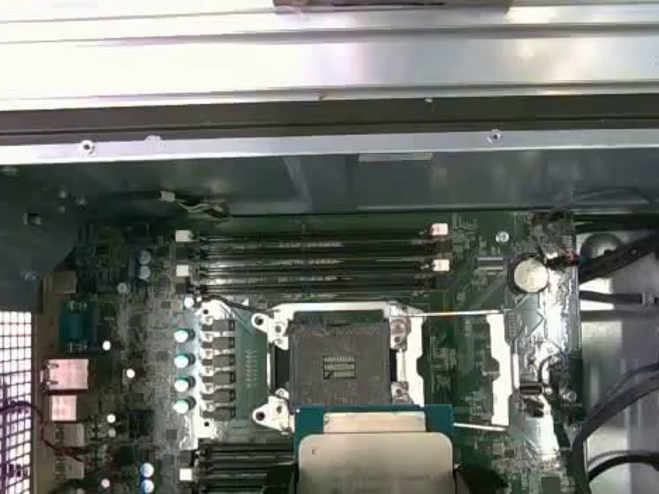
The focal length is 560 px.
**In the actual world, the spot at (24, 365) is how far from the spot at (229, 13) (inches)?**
9.9 inches

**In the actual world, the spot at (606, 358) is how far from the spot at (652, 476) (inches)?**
3.0 inches

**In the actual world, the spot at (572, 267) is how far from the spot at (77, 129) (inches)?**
10.6 inches

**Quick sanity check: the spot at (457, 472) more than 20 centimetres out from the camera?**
no

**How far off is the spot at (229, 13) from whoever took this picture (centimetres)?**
37.6 centimetres.

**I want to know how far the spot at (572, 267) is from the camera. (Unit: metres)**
Looks like 0.326 metres.

